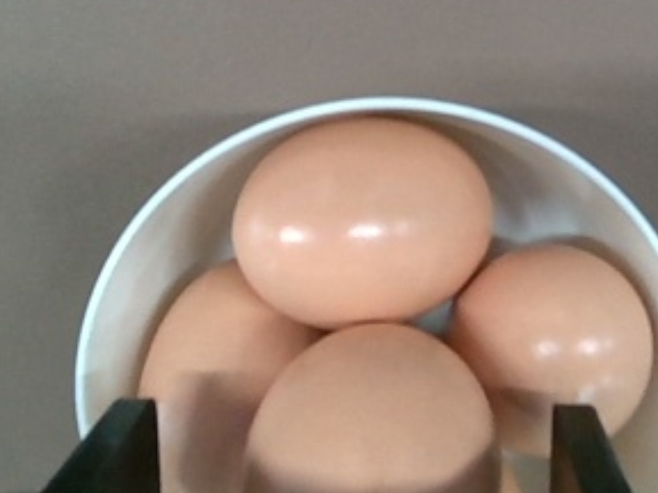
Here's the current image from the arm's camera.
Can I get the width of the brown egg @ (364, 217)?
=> 2.0 in.
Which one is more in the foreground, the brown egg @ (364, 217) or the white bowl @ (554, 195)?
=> The brown egg.
